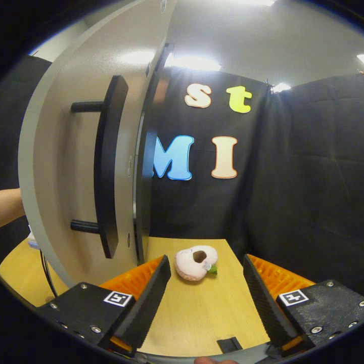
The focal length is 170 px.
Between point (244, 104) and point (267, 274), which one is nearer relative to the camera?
point (267, 274)

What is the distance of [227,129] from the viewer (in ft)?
3.07

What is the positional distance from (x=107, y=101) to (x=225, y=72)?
1.32 metres

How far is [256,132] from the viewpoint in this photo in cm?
93.5

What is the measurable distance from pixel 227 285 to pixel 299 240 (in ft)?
1.45

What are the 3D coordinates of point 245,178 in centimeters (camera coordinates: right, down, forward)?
(38.9, -2.8, 94.2)

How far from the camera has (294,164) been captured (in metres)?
0.69

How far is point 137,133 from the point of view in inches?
14.70

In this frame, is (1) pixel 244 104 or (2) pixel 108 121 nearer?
(2) pixel 108 121

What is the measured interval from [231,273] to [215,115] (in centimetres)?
100.1

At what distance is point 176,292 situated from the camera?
43.4 centimetres

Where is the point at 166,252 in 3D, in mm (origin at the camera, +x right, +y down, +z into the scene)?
(-83, 360, 669)

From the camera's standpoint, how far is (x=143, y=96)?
332 millimetres

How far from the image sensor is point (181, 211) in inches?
35.34

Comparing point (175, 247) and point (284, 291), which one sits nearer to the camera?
point (284, 291)

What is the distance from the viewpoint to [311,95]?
1.890ft

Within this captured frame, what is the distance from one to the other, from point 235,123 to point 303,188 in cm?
62.0
